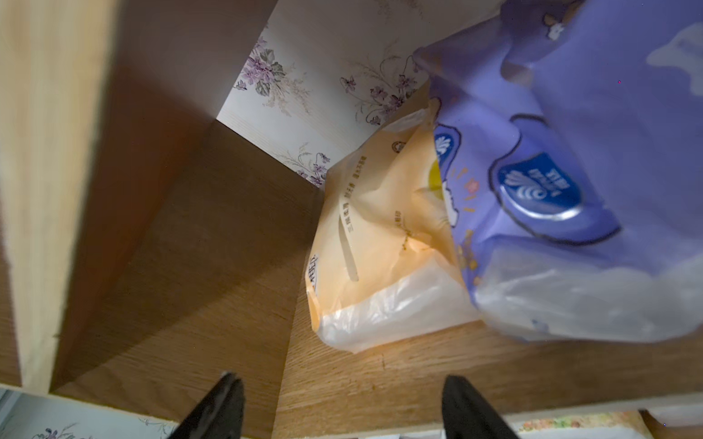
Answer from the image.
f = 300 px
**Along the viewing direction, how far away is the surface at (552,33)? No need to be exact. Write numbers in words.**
Ten centimetres.

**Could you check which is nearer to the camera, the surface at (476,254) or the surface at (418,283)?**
The surface at (476,254).

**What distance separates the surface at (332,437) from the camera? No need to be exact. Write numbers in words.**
Eighteen centimetres.

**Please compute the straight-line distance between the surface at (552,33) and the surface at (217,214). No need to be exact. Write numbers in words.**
Twenty-six centimetres.

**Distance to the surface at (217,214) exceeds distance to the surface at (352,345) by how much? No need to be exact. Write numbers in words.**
Eleven centimetres.

